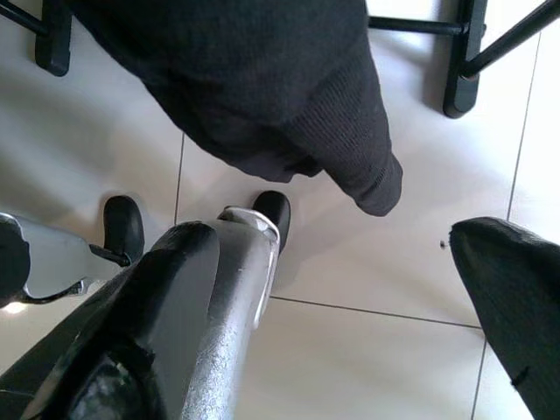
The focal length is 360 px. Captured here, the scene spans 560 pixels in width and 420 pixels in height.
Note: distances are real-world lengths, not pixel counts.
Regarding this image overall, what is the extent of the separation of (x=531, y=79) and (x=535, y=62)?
0.025 meters

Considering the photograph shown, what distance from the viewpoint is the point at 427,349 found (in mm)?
595

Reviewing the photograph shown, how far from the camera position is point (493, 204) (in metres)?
0.574

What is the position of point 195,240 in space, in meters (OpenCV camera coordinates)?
(-0.020, 0.008, 0.084)

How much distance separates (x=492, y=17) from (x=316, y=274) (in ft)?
1.608

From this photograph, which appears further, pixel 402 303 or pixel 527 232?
pixel 402 303

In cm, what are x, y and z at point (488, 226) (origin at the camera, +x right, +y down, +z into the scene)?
(5.1, 0.5, 8.7)

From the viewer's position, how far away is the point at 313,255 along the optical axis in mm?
604

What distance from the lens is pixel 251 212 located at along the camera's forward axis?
355 millimetres

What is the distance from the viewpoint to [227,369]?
13.0cm

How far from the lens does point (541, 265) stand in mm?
67

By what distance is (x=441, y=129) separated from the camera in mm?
568

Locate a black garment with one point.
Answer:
(262,97)

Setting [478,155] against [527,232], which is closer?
[527,232]

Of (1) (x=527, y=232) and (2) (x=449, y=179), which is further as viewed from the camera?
(2) (x=449, y=179)

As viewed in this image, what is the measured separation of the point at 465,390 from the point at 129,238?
2.057ft

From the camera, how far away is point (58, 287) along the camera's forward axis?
405 millimetres

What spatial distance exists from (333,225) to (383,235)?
84 millimetres
